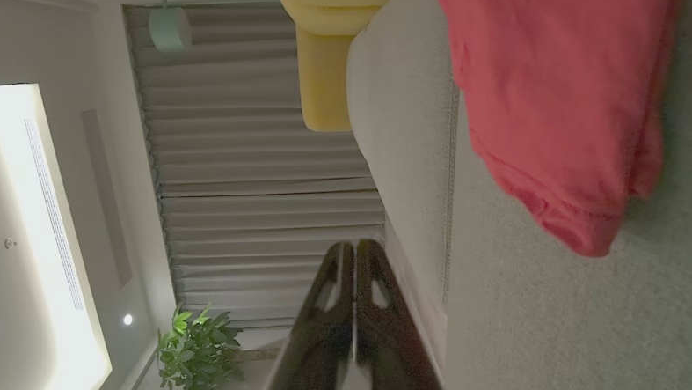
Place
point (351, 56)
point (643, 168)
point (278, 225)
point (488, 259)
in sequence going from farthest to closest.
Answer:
point (278, 225) > point (351, 56) > point (488, 259) > point (643, 168)

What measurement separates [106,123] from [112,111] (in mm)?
113

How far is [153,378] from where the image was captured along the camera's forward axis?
3.669m

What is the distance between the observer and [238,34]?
140.31 inches

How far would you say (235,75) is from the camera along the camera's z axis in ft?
11.953

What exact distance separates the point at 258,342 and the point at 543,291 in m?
4.066

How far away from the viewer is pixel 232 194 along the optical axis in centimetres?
391.2

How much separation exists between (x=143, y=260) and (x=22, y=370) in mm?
1566

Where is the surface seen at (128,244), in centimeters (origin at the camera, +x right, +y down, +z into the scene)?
(-195.8, 44.6, 389.5)

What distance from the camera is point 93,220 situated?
341.3cm

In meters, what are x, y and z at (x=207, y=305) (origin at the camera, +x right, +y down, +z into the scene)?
(-1.349, 1.086, 4.190)

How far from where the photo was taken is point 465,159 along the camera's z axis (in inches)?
14.31

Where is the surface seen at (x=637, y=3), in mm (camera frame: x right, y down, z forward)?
(88, -58, 131)

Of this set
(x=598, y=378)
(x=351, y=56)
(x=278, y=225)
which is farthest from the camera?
(x=278, y=225)

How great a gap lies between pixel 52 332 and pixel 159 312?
1.382 m

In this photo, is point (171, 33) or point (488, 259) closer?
point (488, 259)

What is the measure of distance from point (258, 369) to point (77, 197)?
197.0 cm

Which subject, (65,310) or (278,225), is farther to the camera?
(278,225)

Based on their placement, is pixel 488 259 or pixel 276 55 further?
pixel 276 55

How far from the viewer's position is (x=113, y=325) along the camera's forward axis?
11.604 ft

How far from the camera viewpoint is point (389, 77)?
91.9cm

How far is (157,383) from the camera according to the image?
11.796ft

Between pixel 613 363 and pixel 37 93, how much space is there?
3346mm
